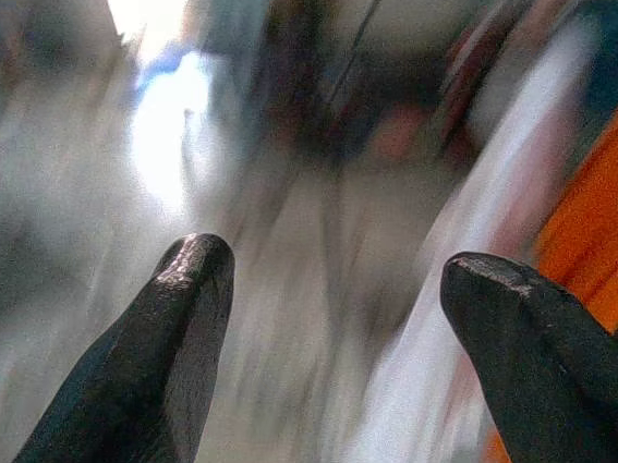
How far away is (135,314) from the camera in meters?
0.071

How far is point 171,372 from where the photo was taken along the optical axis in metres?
0.061

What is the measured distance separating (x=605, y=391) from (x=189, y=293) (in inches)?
2.40

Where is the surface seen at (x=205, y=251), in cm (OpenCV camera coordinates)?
(-2.0, 0.4, 8.6)

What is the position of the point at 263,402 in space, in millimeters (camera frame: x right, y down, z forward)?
(-101, 381, 982)

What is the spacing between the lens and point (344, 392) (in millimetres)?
996

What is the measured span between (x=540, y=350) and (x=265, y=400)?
0.996 metres

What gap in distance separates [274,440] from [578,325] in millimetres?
958

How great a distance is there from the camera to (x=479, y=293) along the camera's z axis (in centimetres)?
8.7

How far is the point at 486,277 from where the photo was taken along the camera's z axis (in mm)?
84

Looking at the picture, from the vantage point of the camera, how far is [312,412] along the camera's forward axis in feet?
3.160

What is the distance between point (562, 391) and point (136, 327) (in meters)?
0.062

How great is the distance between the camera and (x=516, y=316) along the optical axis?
7.4 centimetres

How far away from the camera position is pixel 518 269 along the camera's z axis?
82mm

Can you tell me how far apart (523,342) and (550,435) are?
0.014 m

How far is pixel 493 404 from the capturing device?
0.083 m

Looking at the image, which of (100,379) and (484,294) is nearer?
(100,379)

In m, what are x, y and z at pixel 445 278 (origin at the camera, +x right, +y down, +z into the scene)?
(0.032, 0.011, 0.105)
